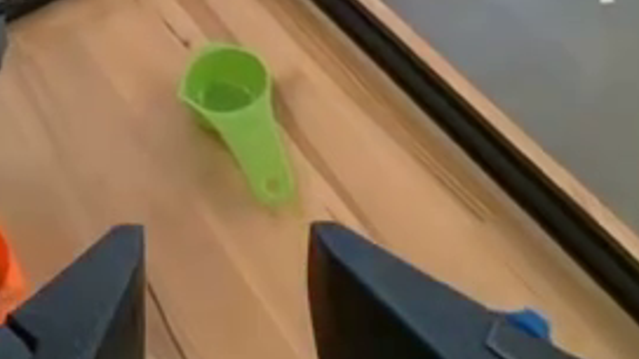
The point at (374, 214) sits 54.5 centimeters from the camera.
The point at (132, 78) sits 60.7 centimeters from the camera.
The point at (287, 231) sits 53.5 centimeters from the camera.
